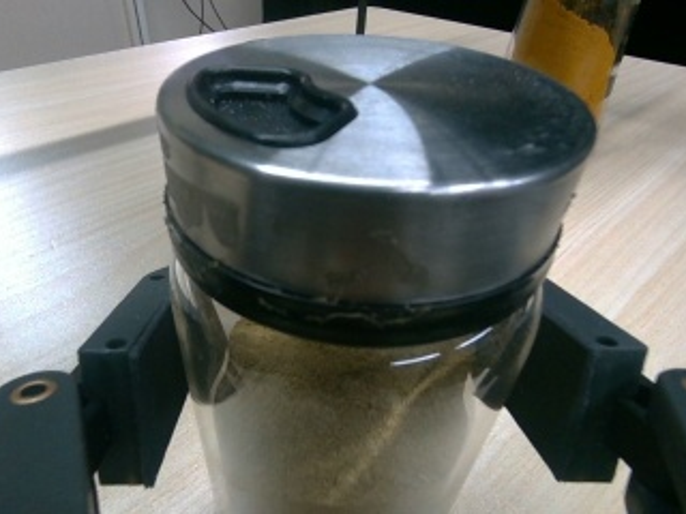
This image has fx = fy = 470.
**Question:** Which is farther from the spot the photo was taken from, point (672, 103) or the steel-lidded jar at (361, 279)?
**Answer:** point (672, 103)

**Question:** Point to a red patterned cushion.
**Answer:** Not in frame.

